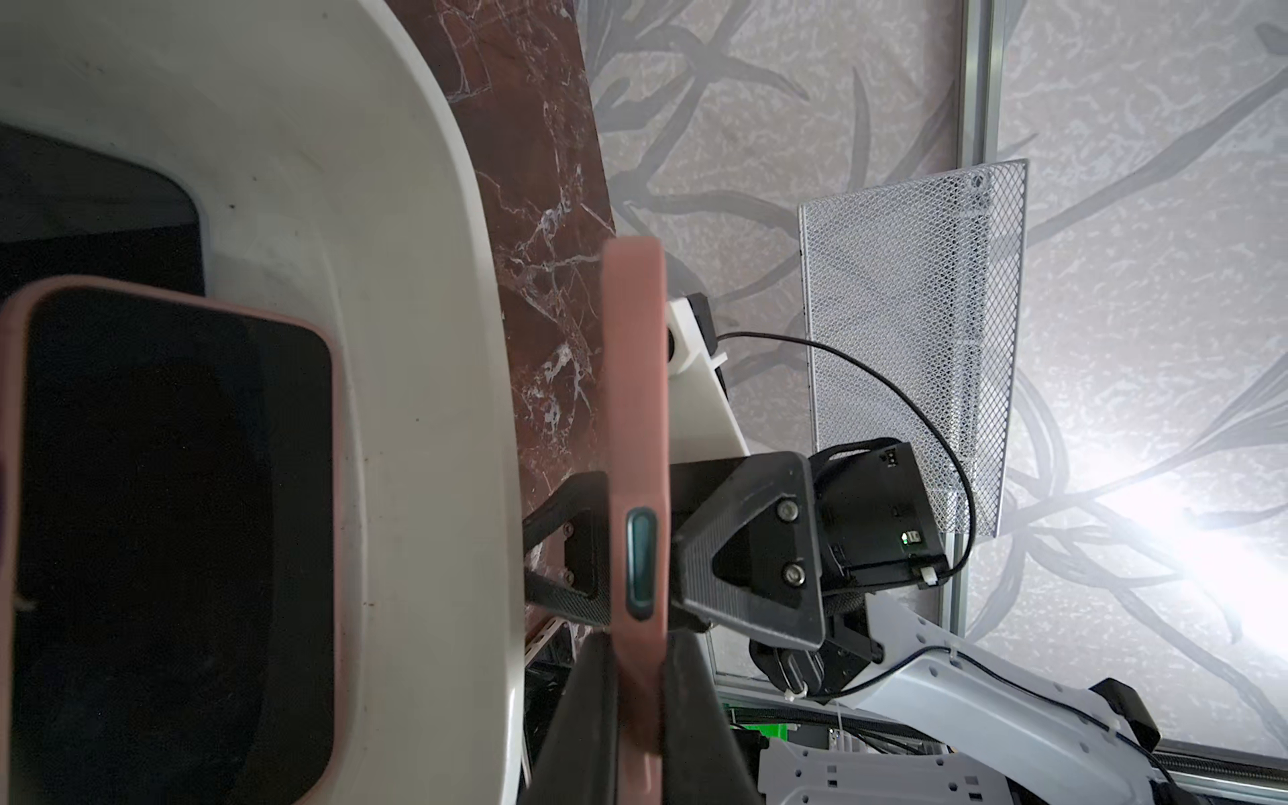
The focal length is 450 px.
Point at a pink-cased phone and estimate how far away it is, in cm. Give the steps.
Position in the image: (632, 255)
Edges: (610, 521), (669, 520)
Span in the image = sqrt((669 - 610)^2 + (521 - 520)^2) = 59 px
True span: about 1.0 cm
Distance from the camera = focal length * true span / span in the image = 450 * 1.0 / 59 = 7.6 cm
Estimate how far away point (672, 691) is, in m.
0.074
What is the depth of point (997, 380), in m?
0.489
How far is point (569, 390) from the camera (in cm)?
42.3
